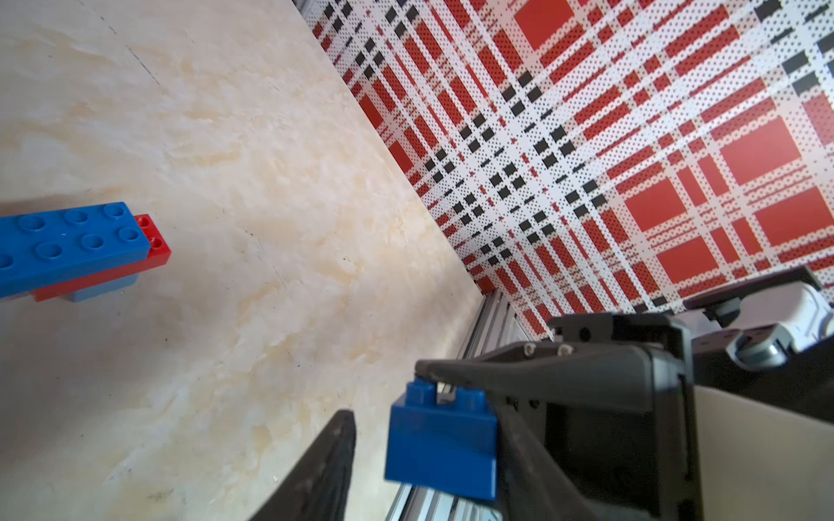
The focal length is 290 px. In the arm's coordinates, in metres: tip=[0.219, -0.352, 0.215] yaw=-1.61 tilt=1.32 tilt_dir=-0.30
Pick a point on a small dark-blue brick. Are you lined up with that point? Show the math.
Small dark-blue brick: at (440, 444)
Going straight down, the gripper lands at: (214, 486)
Error right in the image ≈ 0.001 m
Error up in the image ≈ -0.007 m, ignoring height (the point only appears above the landing spot because of the viewpoint)
Image right, in the arm's axes = (cos(yaw), sin(yaw)) = (cos(-1.61), sin(-1.61)) = (-0.039, -0.999)
Image up, in the arm's axes = (-sin(yaw), cos(yaw)) = (0.999, -0.039)
Move = error right × image right + error up × image up = 0.001 × (-0.039, -0.999) + (-0.007) × (0.999, -0.039) = (-0.007, -0.001) m
Target = tip + move = (0.219, -0.352) + (-0.007, -0.001) = (0.212, -0.353) m
Distance to move = √((-0.007)² + (-0.001)²) = 0.007 m
Lined up (within 0.02 m)? 0.007 < 0.02, so yes
